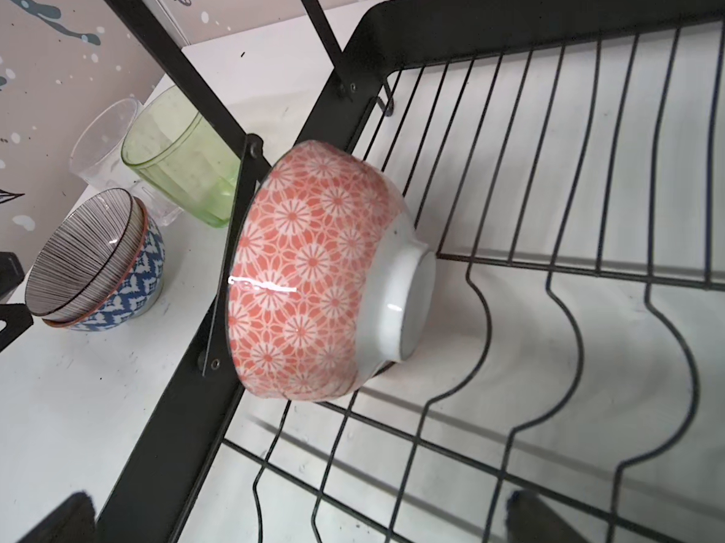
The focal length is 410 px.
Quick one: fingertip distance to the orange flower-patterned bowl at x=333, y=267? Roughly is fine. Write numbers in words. Eight centimetres.
